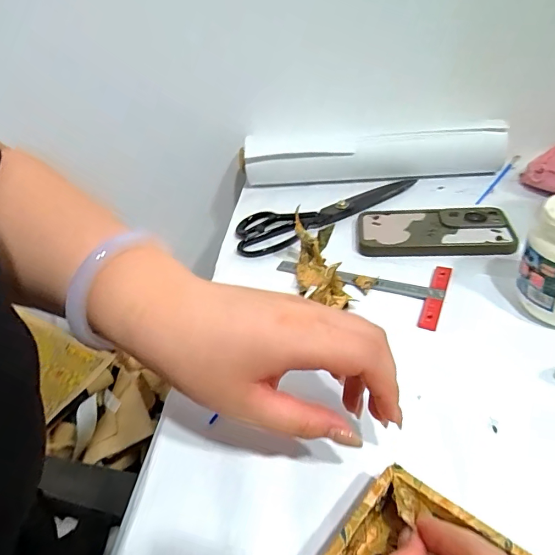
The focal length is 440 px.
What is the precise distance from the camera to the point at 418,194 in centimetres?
56.5

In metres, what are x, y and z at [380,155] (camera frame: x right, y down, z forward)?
(0.145, -0.172, 0.601)

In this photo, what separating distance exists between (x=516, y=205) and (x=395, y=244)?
18.2 centimetres

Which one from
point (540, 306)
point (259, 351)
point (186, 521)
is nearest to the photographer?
point (259, 351)

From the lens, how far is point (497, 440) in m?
0.29

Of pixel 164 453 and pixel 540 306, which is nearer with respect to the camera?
pixel 164 453

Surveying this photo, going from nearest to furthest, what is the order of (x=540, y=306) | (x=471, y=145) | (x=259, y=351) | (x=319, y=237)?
1. (x=259, y=351)
2. (x=540, y=306)
3. (x=319, y=237)
4. (x=471, y=145)

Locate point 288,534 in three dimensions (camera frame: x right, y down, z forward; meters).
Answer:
(0.007, 0.148, 0.260)

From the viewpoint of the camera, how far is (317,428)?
25.0cm

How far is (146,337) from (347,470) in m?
0.15

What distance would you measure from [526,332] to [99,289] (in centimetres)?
32.6

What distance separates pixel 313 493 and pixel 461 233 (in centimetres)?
31.0

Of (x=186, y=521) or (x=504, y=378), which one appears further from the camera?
(x=504, y=378)

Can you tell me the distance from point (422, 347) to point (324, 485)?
13.9cm

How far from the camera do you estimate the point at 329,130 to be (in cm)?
58.4

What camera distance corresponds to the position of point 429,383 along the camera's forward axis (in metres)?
0.33

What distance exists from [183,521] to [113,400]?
543 millimetres

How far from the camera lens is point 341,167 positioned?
1.916 feet

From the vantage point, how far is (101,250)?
297 millimetres

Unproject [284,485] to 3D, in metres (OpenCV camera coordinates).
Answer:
(0.005, 0.130, 0.282)

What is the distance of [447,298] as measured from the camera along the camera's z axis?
15.53 inches

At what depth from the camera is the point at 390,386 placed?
9.60 inches
